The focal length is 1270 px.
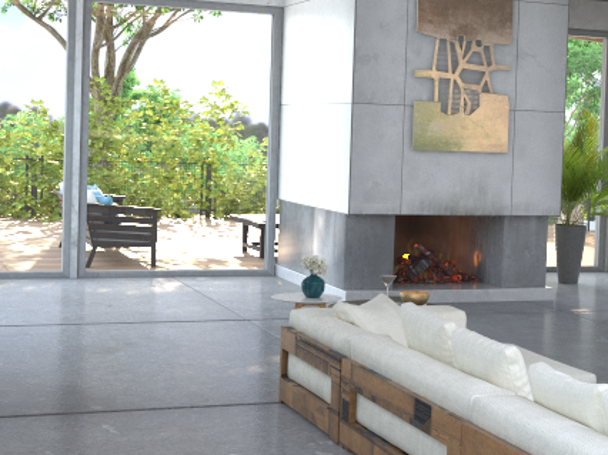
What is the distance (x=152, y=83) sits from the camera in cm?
1230

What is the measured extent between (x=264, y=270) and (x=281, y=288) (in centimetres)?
104

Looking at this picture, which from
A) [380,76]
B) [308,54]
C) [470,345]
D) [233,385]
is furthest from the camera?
[308,54]

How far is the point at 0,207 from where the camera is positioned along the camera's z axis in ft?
39.3

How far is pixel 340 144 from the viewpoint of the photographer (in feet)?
35.9

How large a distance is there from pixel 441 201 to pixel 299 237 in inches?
67.9

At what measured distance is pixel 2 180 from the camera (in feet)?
39.3

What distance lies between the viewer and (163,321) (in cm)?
965

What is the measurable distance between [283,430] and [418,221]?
7.10 metres

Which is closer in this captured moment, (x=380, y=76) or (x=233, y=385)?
(x=233, y=385)

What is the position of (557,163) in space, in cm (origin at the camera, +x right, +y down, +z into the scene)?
(229, -58, 1129)

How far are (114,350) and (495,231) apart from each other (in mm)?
4351

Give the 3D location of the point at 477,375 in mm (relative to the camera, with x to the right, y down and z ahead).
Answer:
(692, 592, 5023)

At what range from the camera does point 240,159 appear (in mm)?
12622

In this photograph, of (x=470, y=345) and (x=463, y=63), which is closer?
(x=470, y=345)

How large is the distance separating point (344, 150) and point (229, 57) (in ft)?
7.33

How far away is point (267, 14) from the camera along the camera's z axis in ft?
41.3

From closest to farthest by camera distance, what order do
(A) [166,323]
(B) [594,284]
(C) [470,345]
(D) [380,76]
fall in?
1. (C) [470,345]
2. (A) [166,323]
3. (D) [380,76]
4. (B) [594,284]

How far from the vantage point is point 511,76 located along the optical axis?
11.1 m

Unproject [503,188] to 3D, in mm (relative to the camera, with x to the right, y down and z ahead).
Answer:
(1771, -342, 11152)

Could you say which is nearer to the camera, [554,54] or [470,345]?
[470,345]

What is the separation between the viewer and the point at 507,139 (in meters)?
11.1

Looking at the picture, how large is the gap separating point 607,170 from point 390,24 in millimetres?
3360
